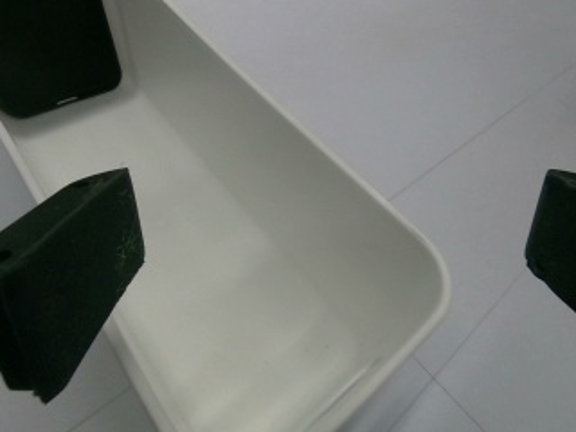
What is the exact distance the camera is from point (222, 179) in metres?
0.24

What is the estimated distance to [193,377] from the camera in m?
0.19

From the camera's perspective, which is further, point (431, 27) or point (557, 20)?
point (557, 20)

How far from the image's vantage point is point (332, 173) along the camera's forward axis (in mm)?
154

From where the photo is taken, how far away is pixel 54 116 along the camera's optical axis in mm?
269

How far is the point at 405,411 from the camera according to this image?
189 mm

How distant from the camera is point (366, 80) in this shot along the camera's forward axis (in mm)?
339

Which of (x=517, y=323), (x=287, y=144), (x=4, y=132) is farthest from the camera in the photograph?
(x=517, y=323)

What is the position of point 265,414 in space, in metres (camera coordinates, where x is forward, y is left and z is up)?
(0.181, 0.010, -0.092)

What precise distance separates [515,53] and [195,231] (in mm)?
386

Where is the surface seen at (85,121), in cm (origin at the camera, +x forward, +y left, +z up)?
(27.0, 13.6, 6.4)

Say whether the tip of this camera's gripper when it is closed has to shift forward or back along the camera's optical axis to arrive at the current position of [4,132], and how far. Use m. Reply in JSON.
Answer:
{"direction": "forward", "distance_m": 0.030}

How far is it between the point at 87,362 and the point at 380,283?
140mm

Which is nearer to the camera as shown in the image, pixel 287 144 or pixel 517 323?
pixel 287 144

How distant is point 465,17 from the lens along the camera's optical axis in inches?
16.93

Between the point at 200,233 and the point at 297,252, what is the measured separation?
61 millimetres

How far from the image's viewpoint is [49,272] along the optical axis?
63 mm

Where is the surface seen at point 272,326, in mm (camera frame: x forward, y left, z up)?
(204, 8, -58)

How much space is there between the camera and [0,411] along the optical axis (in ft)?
0.56

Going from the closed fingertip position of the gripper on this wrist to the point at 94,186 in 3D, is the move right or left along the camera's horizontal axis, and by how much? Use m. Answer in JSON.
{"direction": "left", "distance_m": 0.048}

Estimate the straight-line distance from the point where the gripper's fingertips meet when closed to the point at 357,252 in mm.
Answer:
65

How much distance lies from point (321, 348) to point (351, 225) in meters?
0.08

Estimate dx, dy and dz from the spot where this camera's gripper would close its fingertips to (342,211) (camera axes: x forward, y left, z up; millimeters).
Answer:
(53, -12, -3)

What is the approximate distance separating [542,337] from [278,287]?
158 mm

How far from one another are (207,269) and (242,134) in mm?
77

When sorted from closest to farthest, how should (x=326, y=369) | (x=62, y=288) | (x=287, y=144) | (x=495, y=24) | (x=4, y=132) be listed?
(x=62, y=288)
(x=4, y=132)
(x=287, y=144)
(x=326, y=369)
(x=495, y=24)

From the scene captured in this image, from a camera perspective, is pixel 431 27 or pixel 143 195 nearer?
pixel 143 195
